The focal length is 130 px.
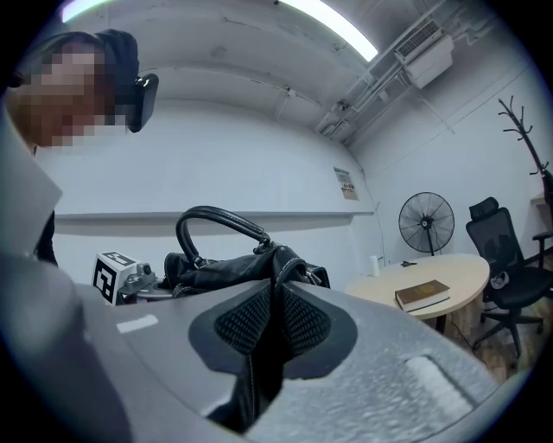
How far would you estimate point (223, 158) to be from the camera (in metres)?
1.131

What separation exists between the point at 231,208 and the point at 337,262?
135.7 centimetres

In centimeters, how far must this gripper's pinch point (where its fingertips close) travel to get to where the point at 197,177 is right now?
116.5

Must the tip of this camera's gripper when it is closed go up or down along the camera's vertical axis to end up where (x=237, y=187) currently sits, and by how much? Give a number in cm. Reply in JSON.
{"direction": "up", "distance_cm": 32.4}

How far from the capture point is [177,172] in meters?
0.920

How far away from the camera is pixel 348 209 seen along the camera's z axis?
1644 millimetres

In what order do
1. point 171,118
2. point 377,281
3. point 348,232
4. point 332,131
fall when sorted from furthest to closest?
point 332,131, point 348,232, point 171,118, point 377,281

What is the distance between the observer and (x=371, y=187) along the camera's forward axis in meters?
2.021

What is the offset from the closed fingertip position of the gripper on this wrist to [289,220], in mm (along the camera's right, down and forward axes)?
(147, -33, 1289)

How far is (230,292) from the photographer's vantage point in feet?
0.270

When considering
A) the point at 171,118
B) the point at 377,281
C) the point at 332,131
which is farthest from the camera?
the point at 332,131

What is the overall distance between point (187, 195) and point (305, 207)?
3.591 feet

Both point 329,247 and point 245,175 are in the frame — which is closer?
point 245,175

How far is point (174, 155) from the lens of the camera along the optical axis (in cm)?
94.3

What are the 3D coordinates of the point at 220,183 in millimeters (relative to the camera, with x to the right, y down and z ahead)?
(-478, -294, 1048)

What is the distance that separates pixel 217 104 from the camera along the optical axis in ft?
4.355

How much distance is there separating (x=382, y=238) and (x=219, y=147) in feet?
8.742

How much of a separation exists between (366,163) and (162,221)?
3081 mm

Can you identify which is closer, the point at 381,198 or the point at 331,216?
the point at 331,216

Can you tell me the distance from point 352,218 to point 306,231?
2.966ft

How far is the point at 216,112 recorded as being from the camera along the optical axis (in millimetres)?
1276

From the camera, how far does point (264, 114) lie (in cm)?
160.5

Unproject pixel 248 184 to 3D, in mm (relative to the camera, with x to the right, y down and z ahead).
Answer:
(-258, -305, 1152)

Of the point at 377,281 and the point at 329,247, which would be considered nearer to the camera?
the point at 377,281

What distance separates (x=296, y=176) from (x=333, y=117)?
145.2 cm

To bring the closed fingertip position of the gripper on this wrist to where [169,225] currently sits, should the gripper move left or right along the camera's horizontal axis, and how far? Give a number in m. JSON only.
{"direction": "left", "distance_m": 0.881}

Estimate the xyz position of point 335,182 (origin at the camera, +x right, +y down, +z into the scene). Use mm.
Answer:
(824, -494, 1708)
